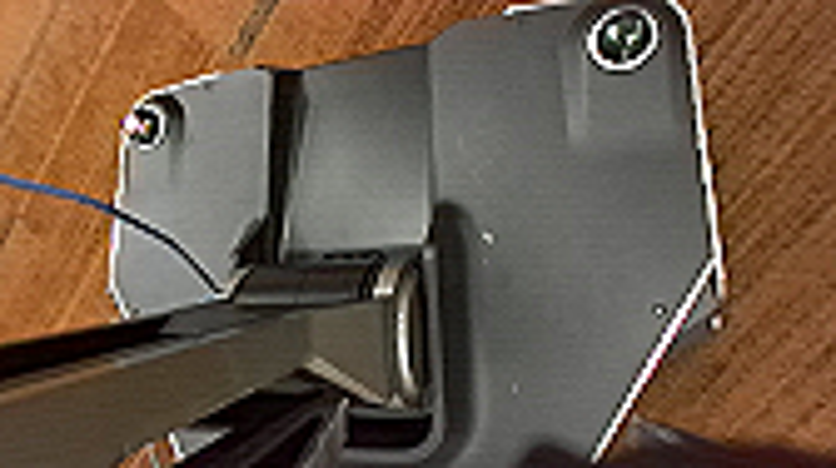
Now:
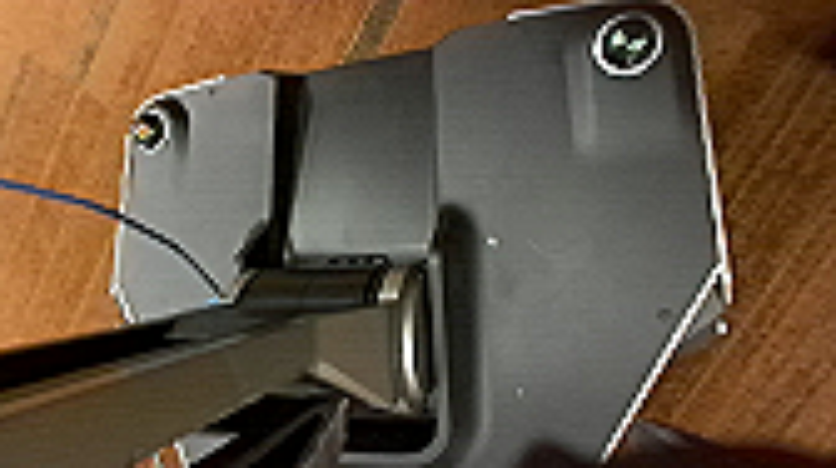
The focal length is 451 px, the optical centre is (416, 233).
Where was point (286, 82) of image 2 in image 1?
[281, 77]
